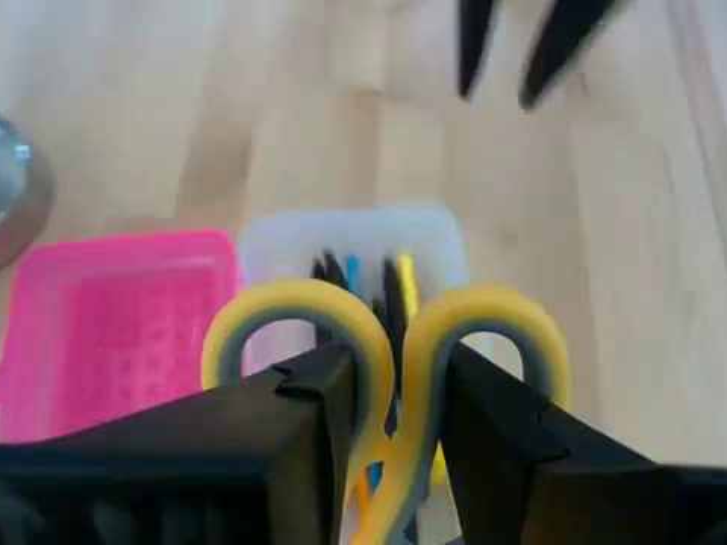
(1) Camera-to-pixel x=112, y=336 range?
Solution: 29.7cm.
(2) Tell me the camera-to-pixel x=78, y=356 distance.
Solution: 29.0cm.
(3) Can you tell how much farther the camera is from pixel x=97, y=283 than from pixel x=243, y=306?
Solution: 21.5cm.
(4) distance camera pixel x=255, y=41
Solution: 40.3cm.
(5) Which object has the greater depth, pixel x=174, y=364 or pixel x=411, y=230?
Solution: Pixel x=411, y=230.
